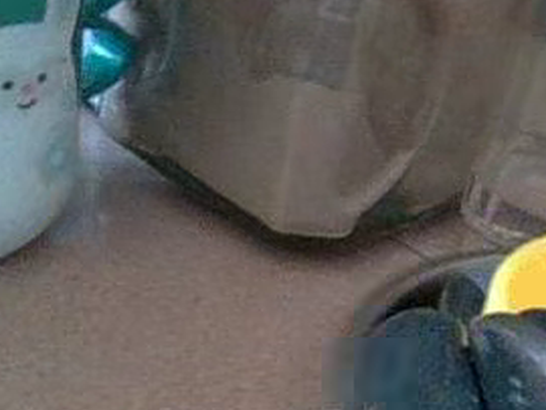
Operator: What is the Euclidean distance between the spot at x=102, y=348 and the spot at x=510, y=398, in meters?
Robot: About 0.165 m, straight-line.
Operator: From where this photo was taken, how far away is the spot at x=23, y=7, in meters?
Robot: Roughly 0.202 m.
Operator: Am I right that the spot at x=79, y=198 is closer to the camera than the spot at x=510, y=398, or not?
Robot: no
